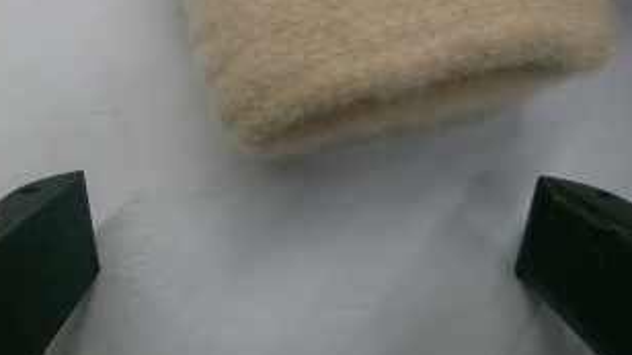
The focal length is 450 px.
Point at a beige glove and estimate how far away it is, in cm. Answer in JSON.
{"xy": [360, 46], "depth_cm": 7.5}
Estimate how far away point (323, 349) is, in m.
0.090
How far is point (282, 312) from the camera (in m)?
0.093
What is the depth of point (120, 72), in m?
0.118
